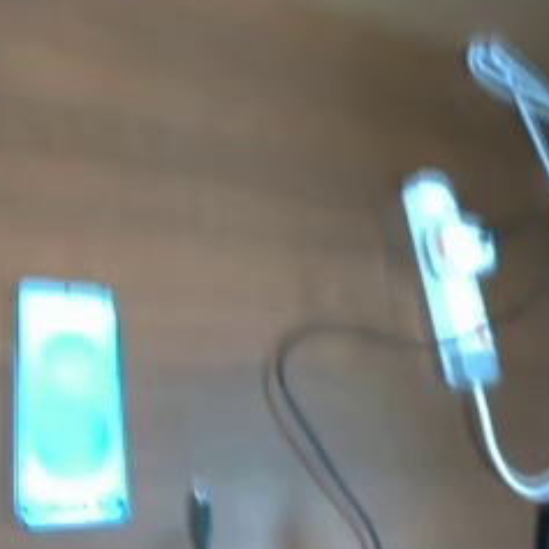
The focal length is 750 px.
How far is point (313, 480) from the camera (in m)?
0.57
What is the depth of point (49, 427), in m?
0.47
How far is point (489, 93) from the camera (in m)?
0.95
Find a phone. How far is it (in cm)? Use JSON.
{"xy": [70, 360], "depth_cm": 48.8}
